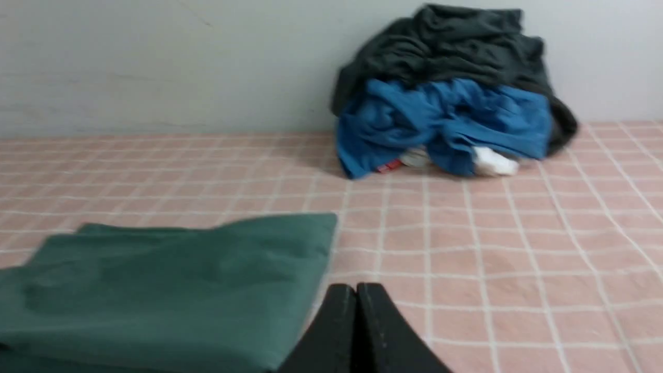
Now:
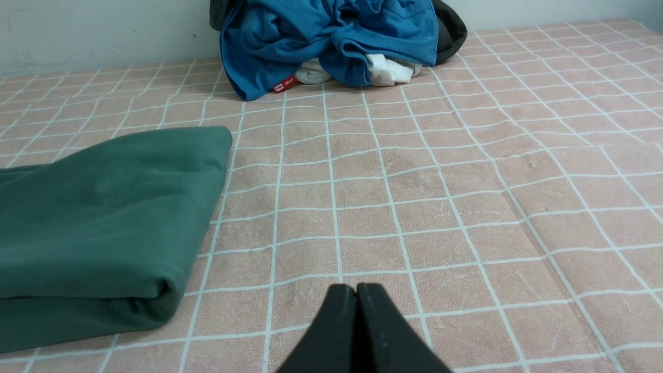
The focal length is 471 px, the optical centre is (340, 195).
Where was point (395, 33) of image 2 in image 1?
[505, 128]
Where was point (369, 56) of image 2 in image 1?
[475, 148]
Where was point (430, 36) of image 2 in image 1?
[540, 133]
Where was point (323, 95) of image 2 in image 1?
[425, 180]
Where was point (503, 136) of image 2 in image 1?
[610, 246]
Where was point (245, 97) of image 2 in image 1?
[351, 175]
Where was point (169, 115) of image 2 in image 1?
[281, 188]
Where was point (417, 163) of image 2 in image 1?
[516, 267]
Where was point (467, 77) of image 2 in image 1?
[574, 174]
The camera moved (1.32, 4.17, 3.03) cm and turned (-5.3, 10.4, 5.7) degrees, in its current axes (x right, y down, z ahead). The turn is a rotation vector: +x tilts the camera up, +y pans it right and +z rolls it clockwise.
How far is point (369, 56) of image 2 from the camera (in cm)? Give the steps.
Same point in image 1: (475, 148)
Lens distortion: small
Corrected for the turn = (475, 148) rotated by (5.3, -10.4, -5.7) degrees = (380, 97)
Shift in y = 97 - 56 = 41 px
Pixels from centre = 97 - 195 = -98 px
Depth = (focal length * move down - pixels from centre * move ahead) / shift = (471 * 4.17 - (-98) * 3.03) / 41 = (1964.07 - (-296.94)) / 41 = 2261.01 / 41 = 55.1 cm
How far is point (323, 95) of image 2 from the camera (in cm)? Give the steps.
Same point in image 1: (425, 180)
Lens distortion: small
Corrected for the turn = (425, 180) rotated by (5.3, -10.4, -5.7) degrees = (335, 133)
Shift in y = 133 - 95 = 38 px
Pixels from centre = 133 - 195 = -62 px
Depth = (focal length * move down - pixels from centre * move ahead) / shift = (471 * 4.17 - (-62) * 3.03) / 38 = (1964.07 - (-187.86)) / 38 = 2151.93 / 38 = 56.6 cm
